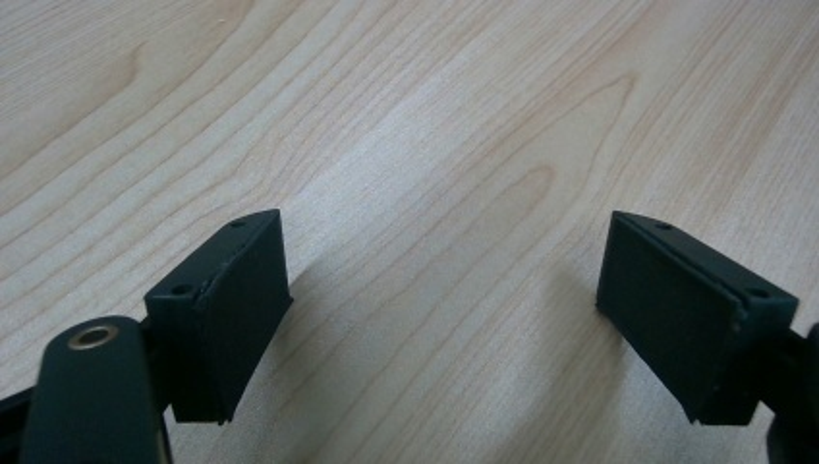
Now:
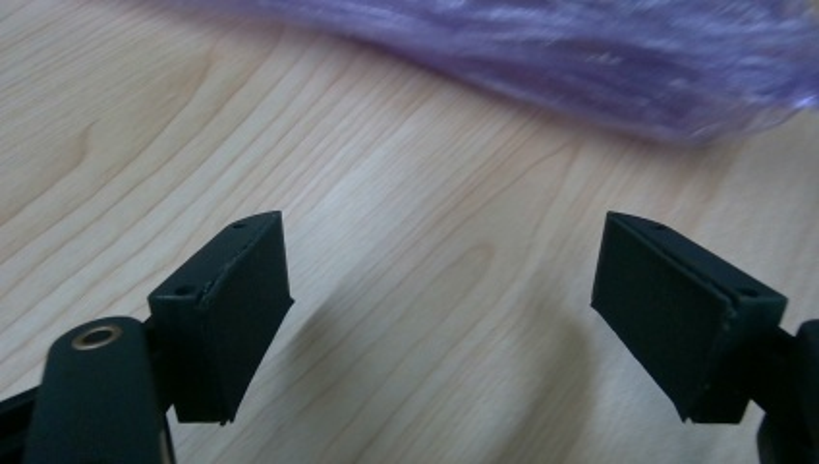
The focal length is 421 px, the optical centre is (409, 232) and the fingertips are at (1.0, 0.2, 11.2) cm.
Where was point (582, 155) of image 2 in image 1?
[639, 86]
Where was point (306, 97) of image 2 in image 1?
[358, 26]
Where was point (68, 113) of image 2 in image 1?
[116, 34]
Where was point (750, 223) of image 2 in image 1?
[808, 154]
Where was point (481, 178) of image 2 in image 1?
[541, 104]
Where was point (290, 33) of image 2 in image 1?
out of view
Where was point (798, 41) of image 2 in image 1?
out of view
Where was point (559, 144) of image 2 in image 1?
[614, 76]
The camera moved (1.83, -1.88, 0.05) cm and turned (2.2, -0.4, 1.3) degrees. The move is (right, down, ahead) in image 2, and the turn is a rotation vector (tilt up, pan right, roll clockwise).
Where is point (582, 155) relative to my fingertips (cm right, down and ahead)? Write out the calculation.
In image 1: (639, 86)
Lens distortion: small
Corrected for the turn = (639, 86) rotated by (-2.2, 0.4, -1.3) degrees = (637, 98)
Shift in y = 98 - 155 = -57 px
Pixels from centre = 98 - 232 = -134 px
Depth = (focal length * move down - pixels from centre * move ahead) / shift = (421 * (-1.88) - (-134) * 0.05) / (-57) = (-791.48 - (-6.7)) / (-57) = -784.78 / (-57) = 13.8 cm
Right of the camera = (x - centre x) * depth / focal length = (582 - 409) * 13.8 / 421 = 5.7 cm
Down from the camera = (y - centre y) * depth / focal length = (155 - 232) * 13.8 / 421 = -2.5 cm
From the fingertips = (right, down, depth) - fingertips = (5.7, -2.5, 13.8) - (1.0, 0.2, 11.2) = (4.7, -2.7, 2.6) cm
Would the fingertips close on that exact spot? no
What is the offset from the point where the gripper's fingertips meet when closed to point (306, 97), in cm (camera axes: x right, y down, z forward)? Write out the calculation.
In image 1: (358, 26)
Lens distortion: small
Corrected for the turn = (358, 26) rotated by (-2.2, 0.4, -1.3) degrees = (357, 47)
Shift in x = 357 - 306 = 51 px
Pixels from centre = 357 - 409 = -52 px
Depth = (focal length * move right - pixels from centre * move ahead) / shift = (421 * 1.83 - (-52) * 0.05) / 51 = (770.43 - (-2.6)) / 51 = 773.03 / 51 = 15.2 cm
Right of the camera = (x - centre x) * depth / focal length = (306 - 409) * 15.2 / 421 = -3.7 cm
Down from the camera = (y - centre y) * depth / focal length = (97 - 232) * 15.2 / 421 = -4.9 cm
From the fingertips = (right, down, depth) - fingertips = (-3.7, -4.9, 15.2) - (1.0, 0.2, 11.2) = (-4.7, -5.1, 4.0) cm
Would the fingertips close on that exact spot? no
